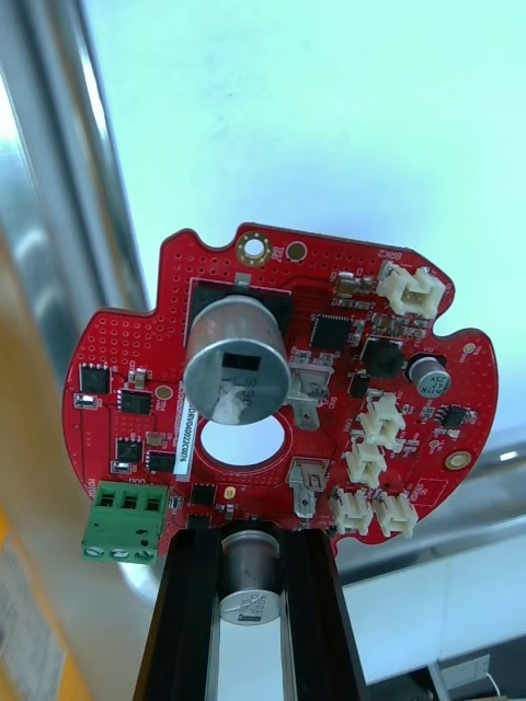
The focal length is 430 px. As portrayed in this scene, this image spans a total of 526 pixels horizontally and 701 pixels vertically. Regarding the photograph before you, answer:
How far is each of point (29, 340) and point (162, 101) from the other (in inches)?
3.40

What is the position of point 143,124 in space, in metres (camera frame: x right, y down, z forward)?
(-0.032, -0.063, 0.124)

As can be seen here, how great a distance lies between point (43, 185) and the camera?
0.122 m

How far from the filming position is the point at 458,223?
155 mm

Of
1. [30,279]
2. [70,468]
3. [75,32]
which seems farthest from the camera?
[70,468]

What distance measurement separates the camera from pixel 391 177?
0.144 m

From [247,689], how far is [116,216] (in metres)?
0.260

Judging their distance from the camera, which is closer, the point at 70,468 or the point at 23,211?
the point at 23,211

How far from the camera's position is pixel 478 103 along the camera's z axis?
0.462 ft

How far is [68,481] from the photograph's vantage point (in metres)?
0.165

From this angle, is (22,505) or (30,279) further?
(22,505)

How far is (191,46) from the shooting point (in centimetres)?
11.9

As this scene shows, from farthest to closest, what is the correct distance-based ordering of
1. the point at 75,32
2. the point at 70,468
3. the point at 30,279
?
the point at 70,468 → the point at 30,279 → the point at 75,32

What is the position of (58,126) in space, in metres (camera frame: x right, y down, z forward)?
(-0.053, -0.058, 0.116)

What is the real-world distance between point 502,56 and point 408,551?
0.600ft

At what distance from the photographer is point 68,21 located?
11.1cm

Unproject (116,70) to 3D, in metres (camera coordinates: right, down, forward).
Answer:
(-0.038, -0.075, 0.118)

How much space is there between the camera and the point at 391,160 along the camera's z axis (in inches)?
5.59

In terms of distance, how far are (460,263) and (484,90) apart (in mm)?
58

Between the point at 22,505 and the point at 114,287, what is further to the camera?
the point at 22,505

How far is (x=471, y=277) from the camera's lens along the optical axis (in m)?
0.165

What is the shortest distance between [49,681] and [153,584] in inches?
2.26

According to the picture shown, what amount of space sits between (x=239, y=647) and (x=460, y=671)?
0.160 meters
